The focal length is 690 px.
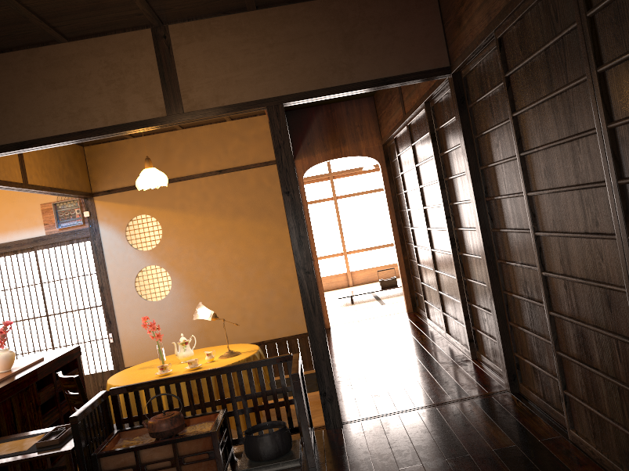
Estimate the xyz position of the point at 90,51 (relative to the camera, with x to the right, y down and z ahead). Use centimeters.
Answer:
(-135, -111, 421)

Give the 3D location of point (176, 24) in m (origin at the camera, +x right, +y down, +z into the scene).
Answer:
(-0.84, -1.28, 4.21)

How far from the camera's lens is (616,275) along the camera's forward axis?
8.19ft

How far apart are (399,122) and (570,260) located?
12.6 feet

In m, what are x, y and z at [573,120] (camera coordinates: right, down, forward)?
(0.99, -0.44, 2.61)

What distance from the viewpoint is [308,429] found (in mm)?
3646

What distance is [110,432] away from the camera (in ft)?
13.6

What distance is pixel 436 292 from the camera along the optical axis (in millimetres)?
6430

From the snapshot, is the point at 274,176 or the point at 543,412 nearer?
the point at 543,412

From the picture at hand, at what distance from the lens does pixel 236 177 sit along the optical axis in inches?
319

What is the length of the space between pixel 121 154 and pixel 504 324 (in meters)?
5.33

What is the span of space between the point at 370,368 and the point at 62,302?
5.87 m

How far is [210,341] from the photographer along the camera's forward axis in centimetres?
813

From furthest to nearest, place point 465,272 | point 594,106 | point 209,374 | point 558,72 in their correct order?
1. point 465,272
2. point 209,374
3. point 558,72
4. point 594,106

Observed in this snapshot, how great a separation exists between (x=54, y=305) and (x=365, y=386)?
292 inches

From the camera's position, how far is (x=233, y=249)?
8116 millimetres

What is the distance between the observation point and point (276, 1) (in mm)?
4159

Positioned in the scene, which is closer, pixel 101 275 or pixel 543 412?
pixel 543 412

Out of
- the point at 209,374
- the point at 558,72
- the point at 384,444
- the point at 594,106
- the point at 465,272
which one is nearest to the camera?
the point at 594,106

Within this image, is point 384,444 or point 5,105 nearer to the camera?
point 384,444

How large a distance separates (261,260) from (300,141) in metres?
1.47

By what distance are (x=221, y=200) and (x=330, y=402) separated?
4276 mm

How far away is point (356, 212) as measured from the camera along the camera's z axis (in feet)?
54.5
